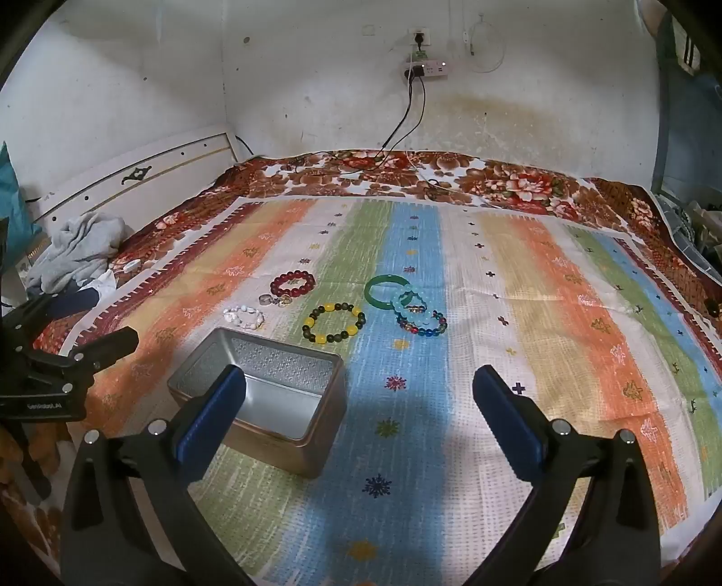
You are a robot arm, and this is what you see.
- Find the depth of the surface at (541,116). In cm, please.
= 77.7
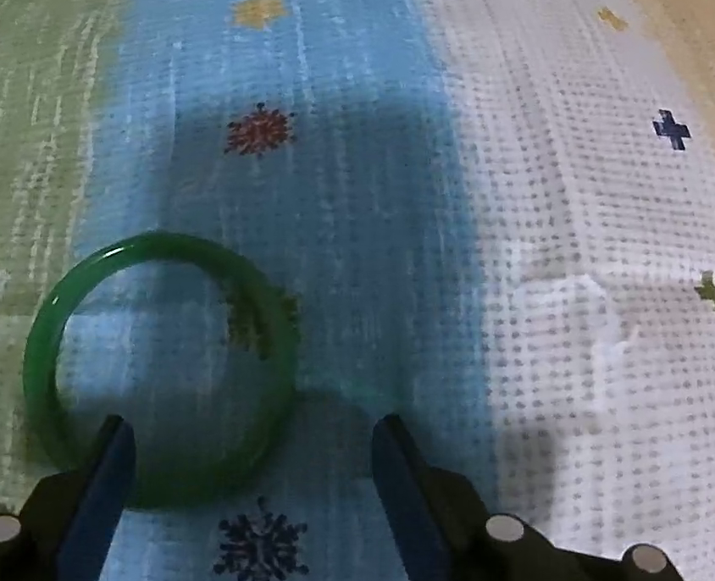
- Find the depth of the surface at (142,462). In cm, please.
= 11.9
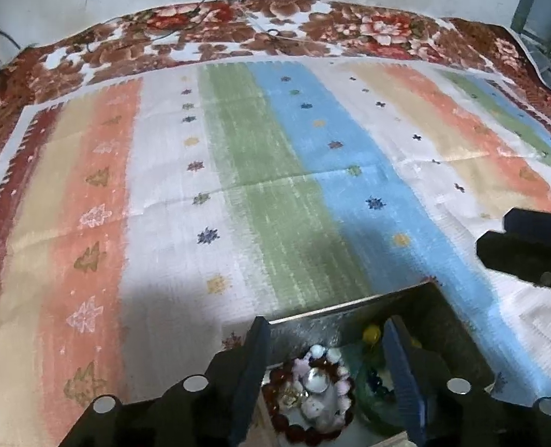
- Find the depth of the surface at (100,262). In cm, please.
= 28.8
